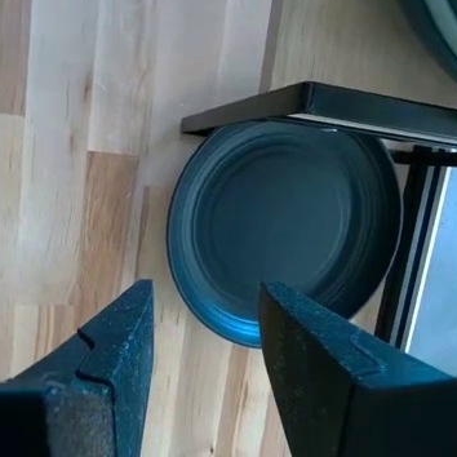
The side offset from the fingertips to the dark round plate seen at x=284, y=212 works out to eight centimetres to the right.
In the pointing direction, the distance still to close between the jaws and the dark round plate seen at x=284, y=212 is twenty-three centimetres.
